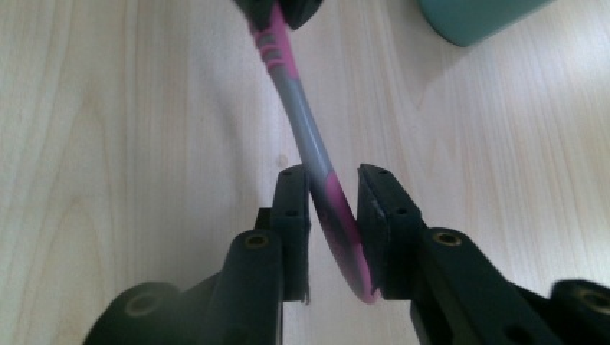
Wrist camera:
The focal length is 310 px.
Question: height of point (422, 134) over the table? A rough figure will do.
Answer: 0 cm

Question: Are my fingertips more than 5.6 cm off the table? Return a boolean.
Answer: False

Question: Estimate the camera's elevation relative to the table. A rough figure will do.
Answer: 14 cm

